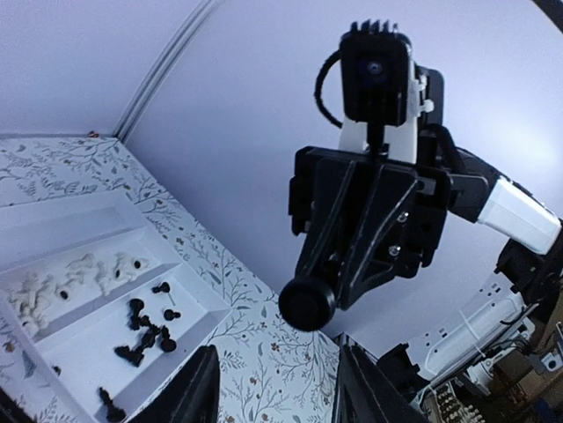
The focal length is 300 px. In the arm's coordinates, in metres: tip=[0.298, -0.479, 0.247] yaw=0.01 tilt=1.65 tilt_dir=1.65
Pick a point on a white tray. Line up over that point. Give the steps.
White tray: pixel (49, 233)
Spot straight below the gripper: below the image
Offset right in the image ≈ -0.197 m
Offset up in the image ≈ 0.207 m
Image right, in the arm's axes = (cos(yaw), sin(yaw)) = (cos(0.01), sin(0.01)) = (1.000, 0.010)
Image up, in the arm's axes = (-sin(yaw), cos(yaw)) = (-0.010, 1.000)
Move = offset right × image right + offset up × image up = -0.197 × (1.000, 0.010) + 0.207 × (-0.010, 1.000) = (-0.199, 0.205) m
Goal = tip + move = (0.298, -0.479) + (-0.199, 0.205) = (0.099, -0.274) m
Distance to move = √((-0.199)² + 0.205²) = 0.286 m
Lined up before the move (within 0.02 m)? 0.286 ≥ 0.02, so no
